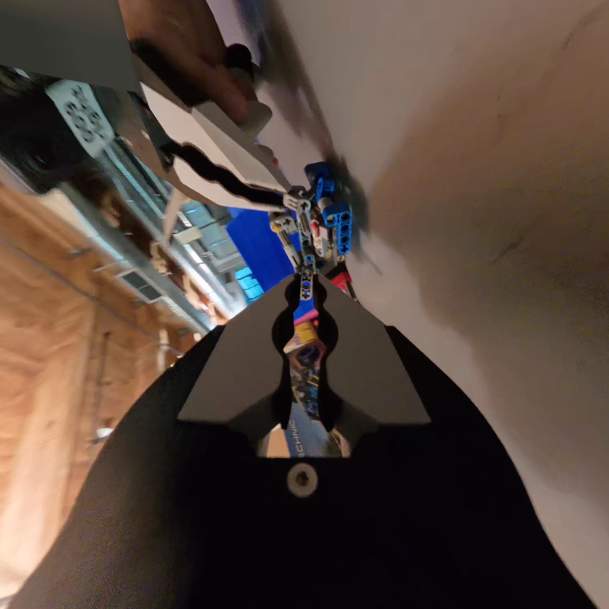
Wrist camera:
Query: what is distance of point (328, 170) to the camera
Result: around 6.3 inches
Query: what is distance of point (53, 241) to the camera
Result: around 138.8 inches
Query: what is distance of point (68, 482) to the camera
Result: around 96.3 inches
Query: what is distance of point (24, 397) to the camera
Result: around 94.2 inches
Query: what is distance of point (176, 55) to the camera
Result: around 5.9 inches
